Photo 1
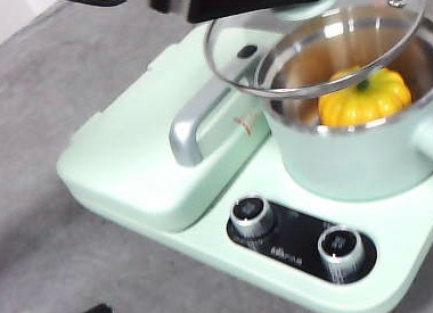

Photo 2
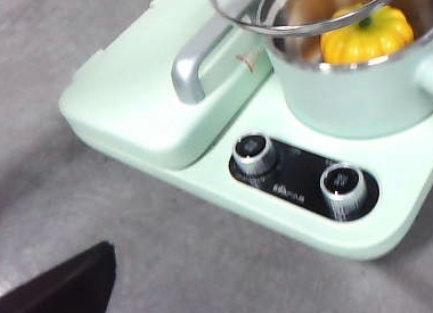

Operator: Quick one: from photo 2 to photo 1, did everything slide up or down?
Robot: down
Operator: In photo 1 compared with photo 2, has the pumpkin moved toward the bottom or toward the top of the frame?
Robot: toward the bottom
